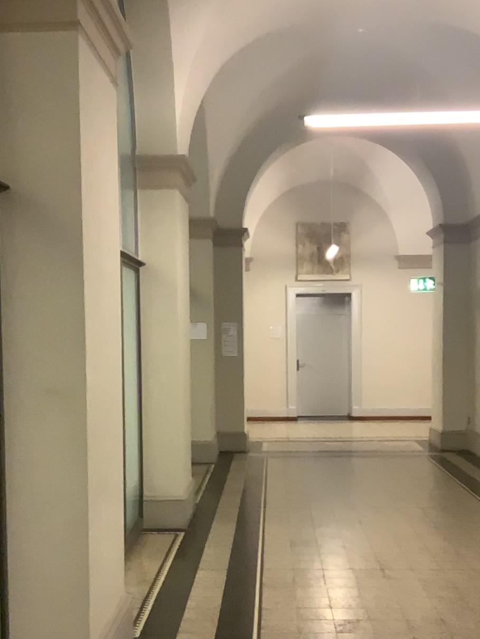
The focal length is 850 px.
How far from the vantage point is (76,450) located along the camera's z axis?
3493 millimetres

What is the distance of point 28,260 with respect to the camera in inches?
135

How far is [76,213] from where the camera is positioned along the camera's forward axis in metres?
3.55

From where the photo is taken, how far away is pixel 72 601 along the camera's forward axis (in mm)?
3413

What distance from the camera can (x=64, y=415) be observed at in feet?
11.4

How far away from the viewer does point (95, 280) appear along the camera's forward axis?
364 centimetres

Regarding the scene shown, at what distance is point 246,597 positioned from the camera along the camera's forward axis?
4881mm

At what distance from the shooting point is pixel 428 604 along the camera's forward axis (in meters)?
4.65

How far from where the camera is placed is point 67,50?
3.49 metres
